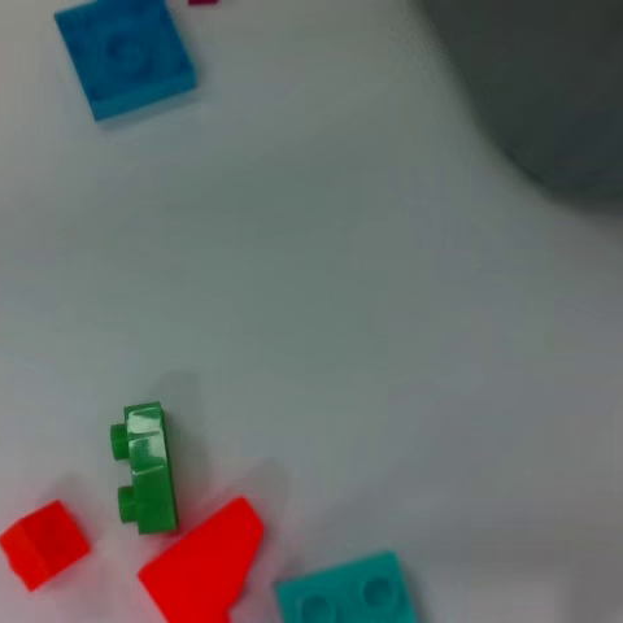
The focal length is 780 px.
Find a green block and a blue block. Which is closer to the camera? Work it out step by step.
Green block: at (139, 440), depth ~ 19.8 cm
Blue block: at (131, 59), depth ~ 22.8 cm
Comparison: 19.8 < 22.8
Closer to the camera: green block
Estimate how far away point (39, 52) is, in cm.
23.8
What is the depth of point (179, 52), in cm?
22.9
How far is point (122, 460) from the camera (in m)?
0.208
